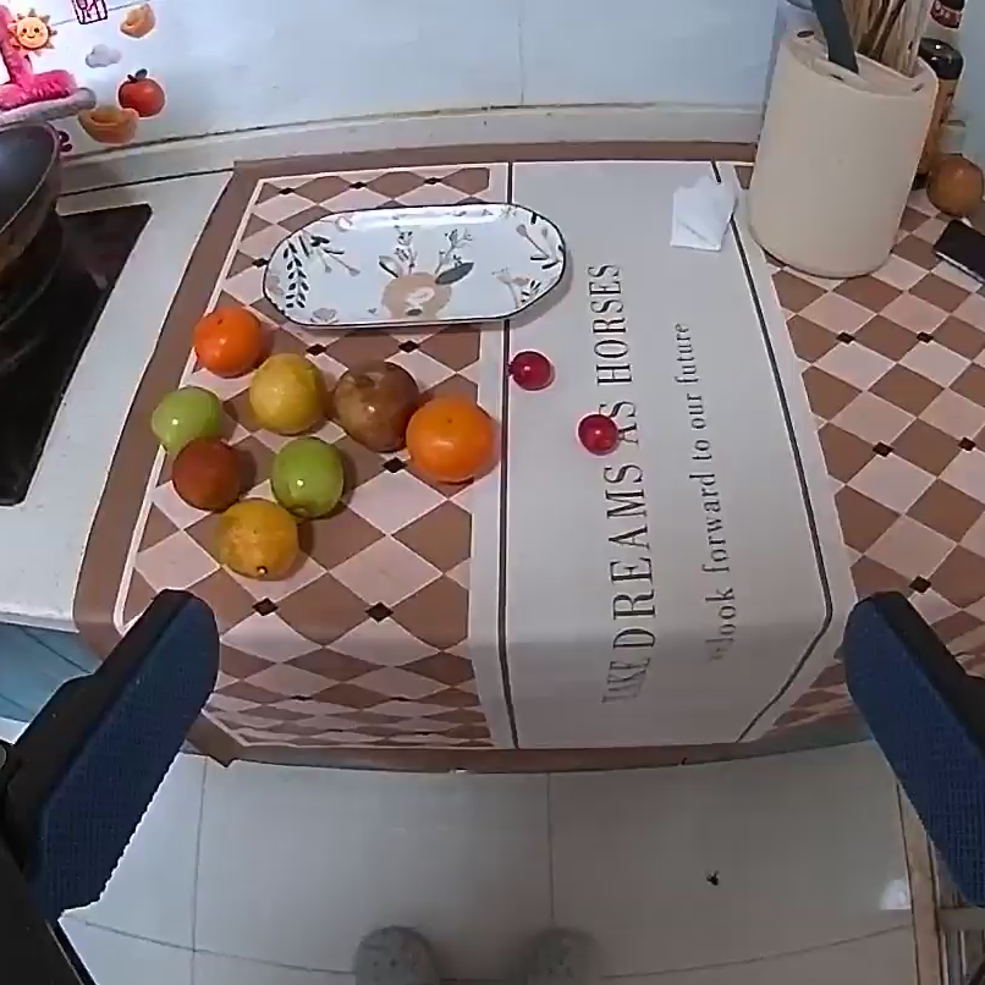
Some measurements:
From the camera's point of view, is the phone at pixel (966, 248) or the cream utensil holder at pixel (843, 137) farther away?
Answer: phone
The orange at pixel (450, 435) width? Give it in centimeters.
Answer: 6.3
What's the as-the-crow-flies distance from the cream utensil holder at pixel (843, 137) to the phone at pixel (966, 248)? Give it in centimeters.
Answer: 24.4
